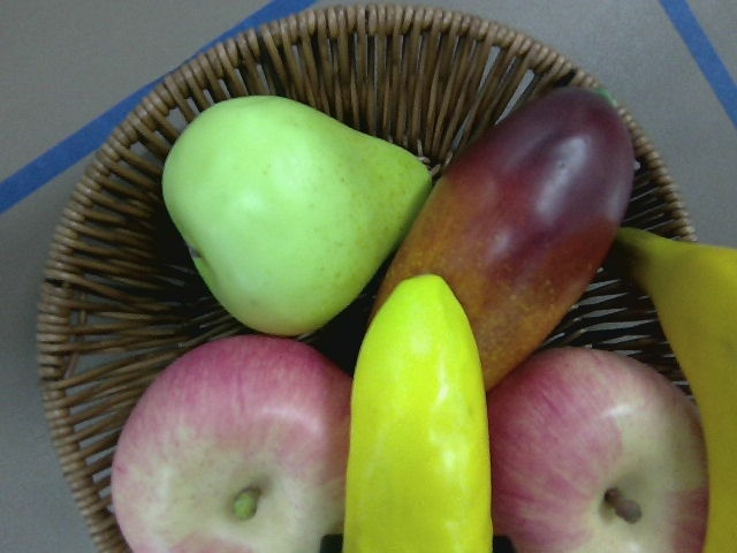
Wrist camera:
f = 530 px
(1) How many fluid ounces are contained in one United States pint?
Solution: One United States pint contains 16 United States fluid ounces.
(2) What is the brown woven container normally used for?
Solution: Holding or carrying items
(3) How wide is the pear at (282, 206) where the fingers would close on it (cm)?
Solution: 7 cm
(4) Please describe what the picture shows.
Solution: The picture shows a brown wicker basket on a grey surface with blue lines, with a green pear, two pink and cream apples, a dark red and orange mango-like fruit, and yellow banana-like objects in or over it.
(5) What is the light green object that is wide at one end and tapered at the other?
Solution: A pear
